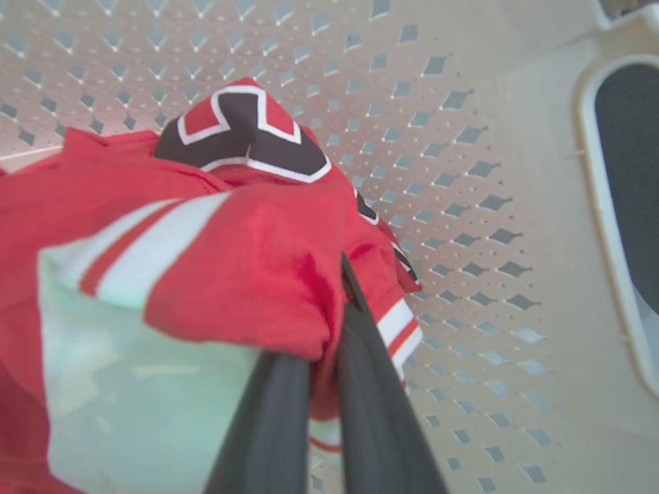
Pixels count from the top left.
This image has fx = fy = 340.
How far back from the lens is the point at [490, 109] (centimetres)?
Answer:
9.9 centimetres.
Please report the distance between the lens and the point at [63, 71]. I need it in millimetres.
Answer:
102 millimetres.
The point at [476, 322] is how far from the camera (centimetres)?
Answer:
13.7 centimetres.
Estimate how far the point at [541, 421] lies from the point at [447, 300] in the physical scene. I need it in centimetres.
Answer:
5.4 centimetres.
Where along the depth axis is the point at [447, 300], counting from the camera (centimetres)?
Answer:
14.6 centimetres.
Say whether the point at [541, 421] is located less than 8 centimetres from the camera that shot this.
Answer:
No.
